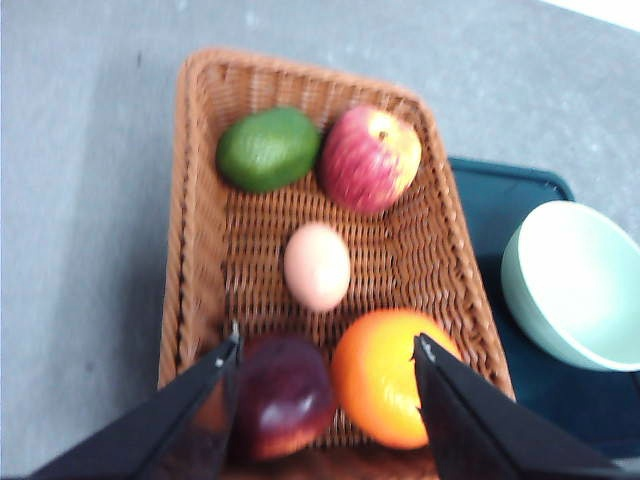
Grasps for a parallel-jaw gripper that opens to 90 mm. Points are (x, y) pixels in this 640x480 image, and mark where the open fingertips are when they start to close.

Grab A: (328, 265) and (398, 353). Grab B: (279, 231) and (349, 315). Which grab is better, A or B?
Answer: B

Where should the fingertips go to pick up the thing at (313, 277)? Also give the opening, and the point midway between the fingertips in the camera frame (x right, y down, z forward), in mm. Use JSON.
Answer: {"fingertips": [[264, 272], [353, 280]], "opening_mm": 64, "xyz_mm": [-16, 26, 312]}

